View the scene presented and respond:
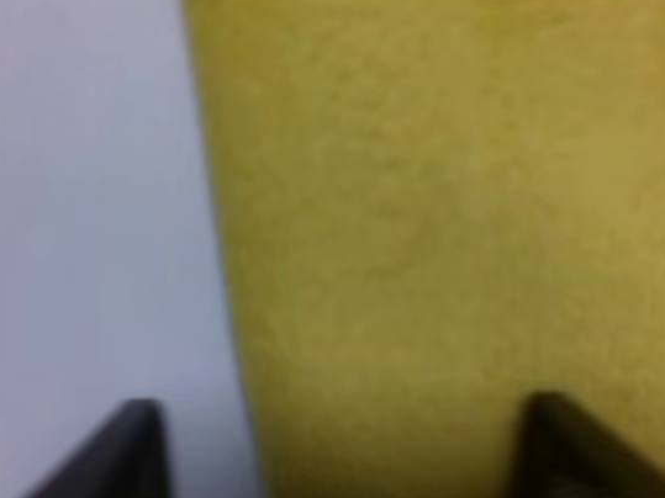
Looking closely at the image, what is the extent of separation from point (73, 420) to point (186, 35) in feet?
0.185

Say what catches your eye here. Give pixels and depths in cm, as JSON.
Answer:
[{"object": "towel", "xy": [448, 240], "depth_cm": 10.2}]

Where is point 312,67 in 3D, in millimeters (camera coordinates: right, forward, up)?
(-3, 99, 24)

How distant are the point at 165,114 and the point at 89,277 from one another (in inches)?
0.98

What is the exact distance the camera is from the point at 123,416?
10.7 centimetres

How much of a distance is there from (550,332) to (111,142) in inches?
2.59

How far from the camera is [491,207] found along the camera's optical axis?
0.335ft

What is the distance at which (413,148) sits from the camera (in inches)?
3.91

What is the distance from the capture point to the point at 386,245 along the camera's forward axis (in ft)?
0.333

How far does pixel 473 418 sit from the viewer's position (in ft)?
0.351

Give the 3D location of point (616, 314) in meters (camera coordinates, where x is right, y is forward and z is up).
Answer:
(0.040, 0.107, -0.009)

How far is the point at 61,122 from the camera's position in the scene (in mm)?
97

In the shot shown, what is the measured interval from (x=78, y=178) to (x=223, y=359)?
32 millimetres

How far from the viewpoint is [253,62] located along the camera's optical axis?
0.098m

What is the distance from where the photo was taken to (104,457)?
0.315 feet
